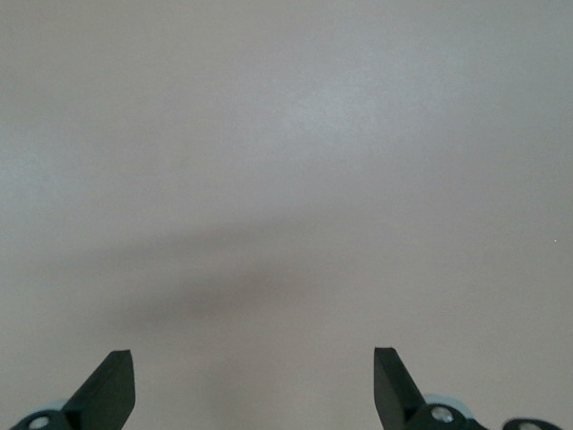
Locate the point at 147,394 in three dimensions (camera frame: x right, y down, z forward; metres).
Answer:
(-0.226, 0.293, 0.664)

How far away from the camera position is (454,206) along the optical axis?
620 mm

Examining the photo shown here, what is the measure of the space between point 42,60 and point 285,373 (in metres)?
0.610

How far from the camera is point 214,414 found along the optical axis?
0.670 m

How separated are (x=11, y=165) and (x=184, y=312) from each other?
34.9cm

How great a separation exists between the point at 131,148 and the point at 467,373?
63.4 cm

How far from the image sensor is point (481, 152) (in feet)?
1.998

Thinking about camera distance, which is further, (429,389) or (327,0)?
(429,389)

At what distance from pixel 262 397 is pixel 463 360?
1.076 feet

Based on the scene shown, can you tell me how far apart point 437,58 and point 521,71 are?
0.125 metres

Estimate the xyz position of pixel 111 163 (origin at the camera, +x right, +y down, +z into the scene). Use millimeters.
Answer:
(-267, -78, 613)

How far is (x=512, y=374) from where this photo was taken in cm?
65.4

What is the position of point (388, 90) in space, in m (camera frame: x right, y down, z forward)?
(0.150, -0.184, 0.598)

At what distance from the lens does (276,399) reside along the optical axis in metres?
0.668

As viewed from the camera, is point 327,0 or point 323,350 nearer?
point 327,0

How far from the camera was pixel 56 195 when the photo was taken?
61.8cm

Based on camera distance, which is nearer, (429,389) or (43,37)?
(43,37)

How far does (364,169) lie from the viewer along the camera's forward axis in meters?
0.615

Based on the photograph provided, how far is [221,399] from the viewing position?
667mm

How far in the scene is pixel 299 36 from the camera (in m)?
0.588

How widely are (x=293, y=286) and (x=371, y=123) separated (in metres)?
0.274
